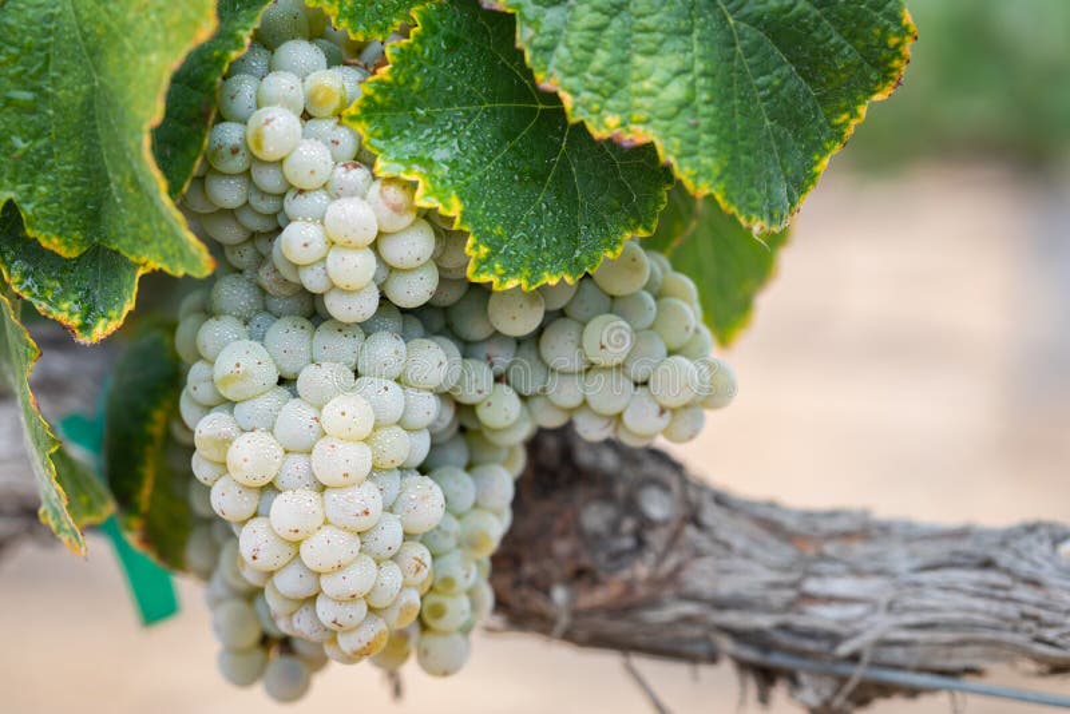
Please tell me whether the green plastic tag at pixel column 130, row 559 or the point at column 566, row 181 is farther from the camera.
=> the green plastic tag at pixel column 130, row 559
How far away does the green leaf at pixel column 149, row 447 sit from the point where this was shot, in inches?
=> 18.0 in
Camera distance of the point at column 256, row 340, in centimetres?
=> 38.0 cm
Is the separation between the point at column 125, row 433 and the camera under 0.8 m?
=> yes
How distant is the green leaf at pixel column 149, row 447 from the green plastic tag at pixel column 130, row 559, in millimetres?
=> 71 mm
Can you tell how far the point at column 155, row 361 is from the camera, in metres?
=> 0.461 m
